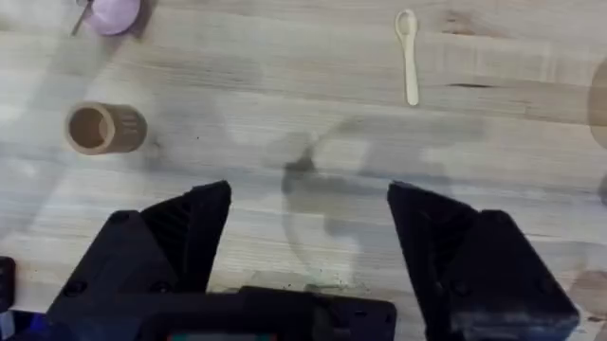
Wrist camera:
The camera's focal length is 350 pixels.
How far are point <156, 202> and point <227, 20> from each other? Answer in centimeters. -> Roughly 24.2 cm.
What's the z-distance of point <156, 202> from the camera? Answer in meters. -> Roughly 0.440 m.
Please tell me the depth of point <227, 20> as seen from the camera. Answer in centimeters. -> Roughly 41.6 cm.
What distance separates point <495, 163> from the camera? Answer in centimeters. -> Roughly 42.1 cm.
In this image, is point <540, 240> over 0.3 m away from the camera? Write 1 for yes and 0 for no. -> 1
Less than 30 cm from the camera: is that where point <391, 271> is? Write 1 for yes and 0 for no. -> 0
